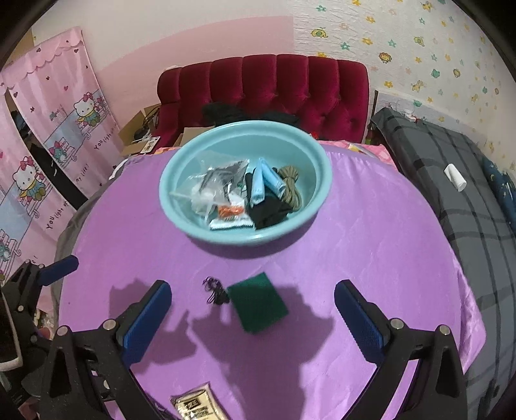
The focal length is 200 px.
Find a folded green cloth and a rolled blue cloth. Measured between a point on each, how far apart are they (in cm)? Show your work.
Folded green cloth: pixel (258, 302), depth: about 25.9 cm
Rolled blue cloth: pixel (258, 185), depth: about 29.4 cm
Difference across the image: about 16.5 cm
Depth difference = 29.4 - 25.9 = 3.5 cm
Straight-line distance = sqrt(difference across the image^2 + depth difference^2) = sqrt(16.5^2 + 3.5^2) = 16.9 cm
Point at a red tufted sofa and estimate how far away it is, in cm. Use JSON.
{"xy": [274, 87], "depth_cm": 89.2}
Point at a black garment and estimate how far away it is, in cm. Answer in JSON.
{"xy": [268, 210], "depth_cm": 30.5}
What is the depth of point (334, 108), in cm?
90.8
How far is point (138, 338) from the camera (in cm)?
6.6
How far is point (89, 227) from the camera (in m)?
0.370
